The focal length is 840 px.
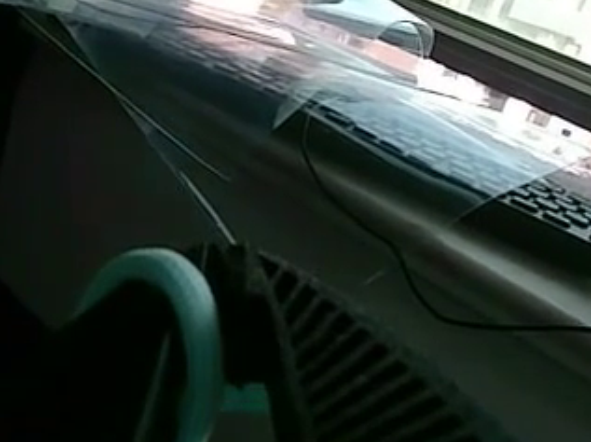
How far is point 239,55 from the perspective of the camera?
1.931 ft

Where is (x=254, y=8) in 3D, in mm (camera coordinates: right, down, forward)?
(-34, -176, 684)

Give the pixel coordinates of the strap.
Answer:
[196,338]

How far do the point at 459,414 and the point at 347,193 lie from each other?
40.4 centimetres

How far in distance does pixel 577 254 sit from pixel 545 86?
438 millimetres

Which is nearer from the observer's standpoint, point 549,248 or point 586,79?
point 549,248

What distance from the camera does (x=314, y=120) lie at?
0.527m

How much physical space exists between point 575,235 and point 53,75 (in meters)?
0.446

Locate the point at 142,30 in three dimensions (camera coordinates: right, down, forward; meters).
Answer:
(-0.107, -0.133, 0.577)

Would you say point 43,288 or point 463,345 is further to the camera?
point 43,288

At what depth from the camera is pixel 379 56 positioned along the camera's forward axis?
697mm

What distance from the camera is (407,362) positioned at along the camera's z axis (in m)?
0.107

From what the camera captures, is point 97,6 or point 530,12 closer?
point 97,6

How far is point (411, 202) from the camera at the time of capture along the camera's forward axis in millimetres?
495

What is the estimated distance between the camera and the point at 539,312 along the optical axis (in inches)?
17.31

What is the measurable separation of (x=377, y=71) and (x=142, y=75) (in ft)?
0.618

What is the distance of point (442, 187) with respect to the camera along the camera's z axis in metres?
0.494

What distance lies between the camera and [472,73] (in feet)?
3.035
